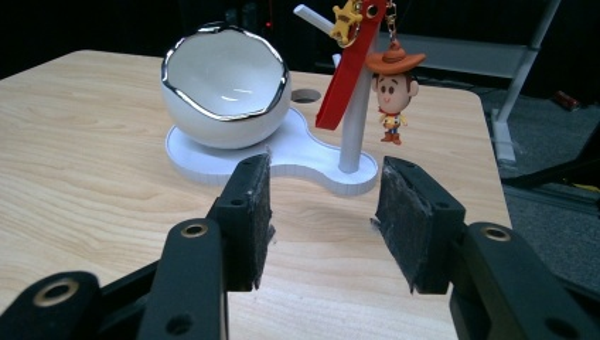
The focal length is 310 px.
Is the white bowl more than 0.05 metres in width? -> yes
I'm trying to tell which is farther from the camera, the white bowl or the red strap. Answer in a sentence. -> From the camera's viewpoint, the farther of the white bowl and the red strap is the white bowl.
